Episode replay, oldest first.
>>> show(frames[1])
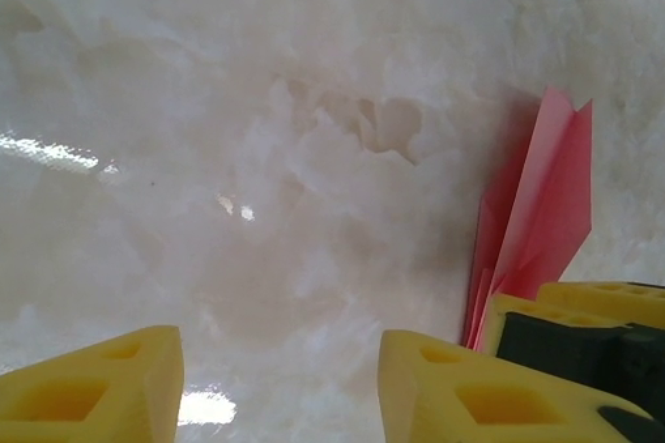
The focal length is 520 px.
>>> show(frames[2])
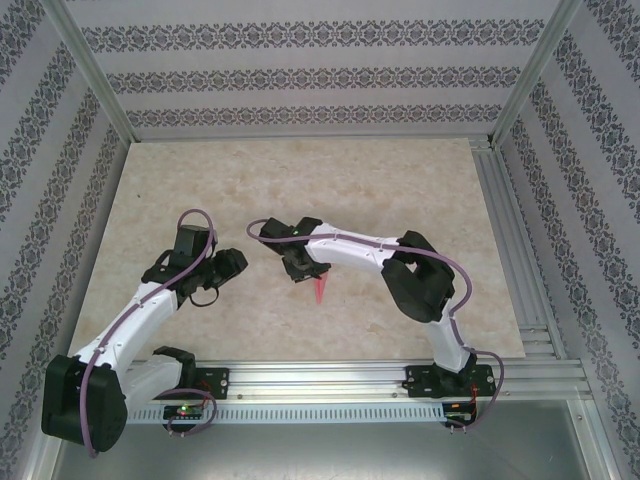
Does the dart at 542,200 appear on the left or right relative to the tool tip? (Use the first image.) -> It's right for the dart at 542,200.
